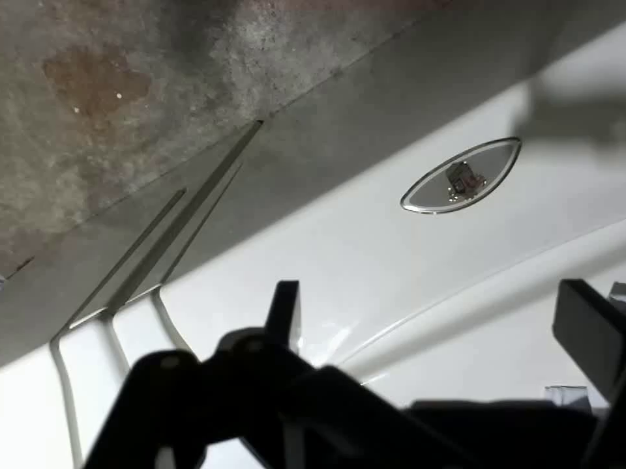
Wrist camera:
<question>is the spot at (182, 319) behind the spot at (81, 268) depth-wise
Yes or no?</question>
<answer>No</answer>
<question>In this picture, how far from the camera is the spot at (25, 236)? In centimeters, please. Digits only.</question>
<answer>142.4</answer>
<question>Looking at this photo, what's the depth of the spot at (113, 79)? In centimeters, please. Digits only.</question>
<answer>120.2</answer>
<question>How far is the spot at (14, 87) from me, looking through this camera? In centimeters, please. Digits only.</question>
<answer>123.6</answer>
